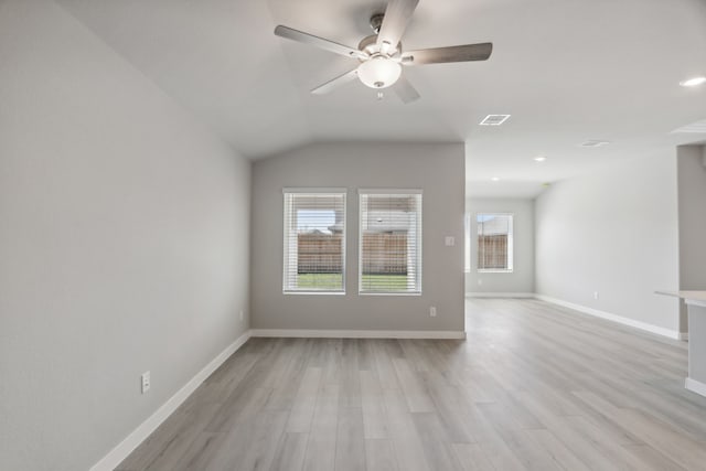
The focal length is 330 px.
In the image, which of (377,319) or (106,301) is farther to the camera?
(377,319)

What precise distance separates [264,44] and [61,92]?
124cm

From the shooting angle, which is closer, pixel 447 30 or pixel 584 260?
pixel 447 30

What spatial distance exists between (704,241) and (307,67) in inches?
227

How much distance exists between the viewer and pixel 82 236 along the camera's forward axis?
173 cm

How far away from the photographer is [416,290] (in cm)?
468

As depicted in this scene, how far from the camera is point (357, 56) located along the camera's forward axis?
1.97 meters

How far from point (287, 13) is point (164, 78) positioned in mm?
976

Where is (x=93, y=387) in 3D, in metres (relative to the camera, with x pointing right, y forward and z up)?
(-1.40, 1.81, -0.82)

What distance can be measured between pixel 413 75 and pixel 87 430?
3.20 metres

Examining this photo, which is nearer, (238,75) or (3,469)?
(3,469)

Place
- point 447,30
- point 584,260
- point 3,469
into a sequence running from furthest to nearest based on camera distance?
point 584,260
point 447,30
point 3,469

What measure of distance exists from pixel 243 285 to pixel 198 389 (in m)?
1.55

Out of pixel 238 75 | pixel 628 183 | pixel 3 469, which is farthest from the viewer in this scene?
pixel 628 183

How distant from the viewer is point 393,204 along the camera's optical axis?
4773 millimetres

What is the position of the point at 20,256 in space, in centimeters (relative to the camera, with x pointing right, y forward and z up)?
(-140, 141, -9)

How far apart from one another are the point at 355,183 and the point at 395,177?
22.2 inches

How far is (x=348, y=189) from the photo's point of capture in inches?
185

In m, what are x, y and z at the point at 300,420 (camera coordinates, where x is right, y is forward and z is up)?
(-0.39, 2.46, -1.36)

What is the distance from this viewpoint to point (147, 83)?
2258 mm

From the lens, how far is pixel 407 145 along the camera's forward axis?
4.68m

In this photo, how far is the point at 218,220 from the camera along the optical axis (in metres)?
3.56

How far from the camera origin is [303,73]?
9.09 ft
